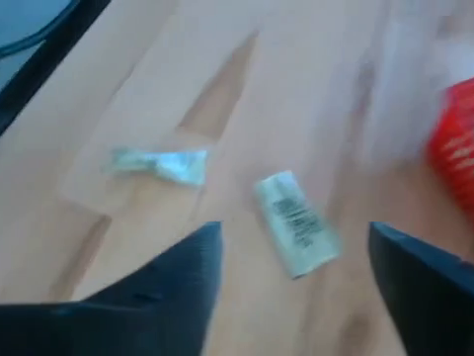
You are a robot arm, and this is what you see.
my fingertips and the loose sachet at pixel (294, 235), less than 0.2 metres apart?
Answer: yep
